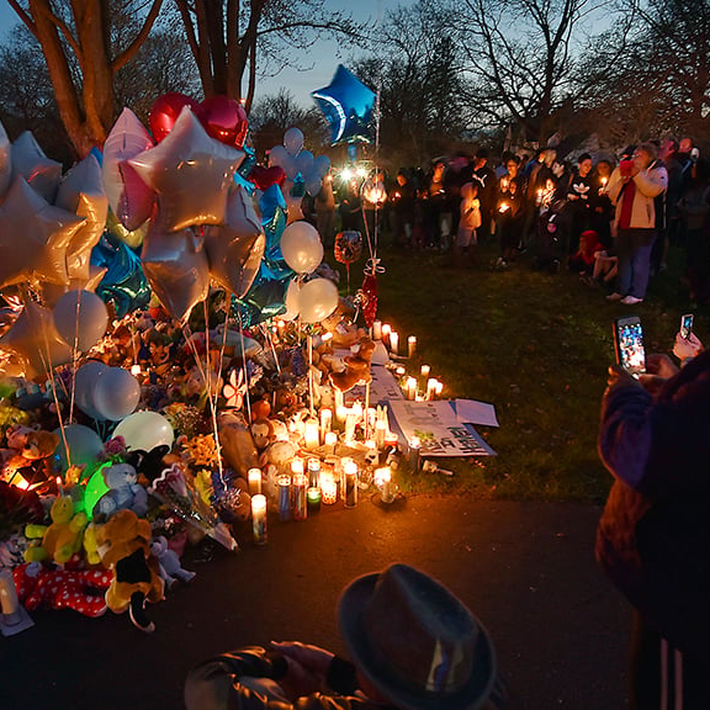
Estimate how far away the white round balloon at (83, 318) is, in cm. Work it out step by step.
Edge pixels: (80, 289), (80, 353)
Real size ≈ 32.8 cm
Apparent size = 353 − 289 = 64 px
Focal length ≈ 630 px
Depth = focal length × real size / apparent size = 630 × 32.8 / 64 = 322.9 cm
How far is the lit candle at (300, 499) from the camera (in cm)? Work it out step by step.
Edge pixels: (300, 473), (300, 520)
Real size ≈ 28.3 cm
Apparent size = 520 − 473 = 47 px
Depth = focal length × real size / apparent size = 630 × 28.3 / 47 = 379.3 cm
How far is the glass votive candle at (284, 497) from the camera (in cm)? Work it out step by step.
Edge pixels: (284, 474), (284, 521)
Real size ≈ 27.8 cm
Apparent size = 521 − 474 = 47 px
Depth = focal length × real size / apparent size = 630 × 27.8 / 47 = 372.6 cm
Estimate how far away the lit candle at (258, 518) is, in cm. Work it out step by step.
Edge pixels: (258, 493), (259, 543)
Real size ≈ 27.9 cm
Apparent size = √((259 − 258)² + (543 − 493)²) = 50 px
Depth = focal length × real size / apparent size = 630 × 27.9 / 50 = 351.5 cm
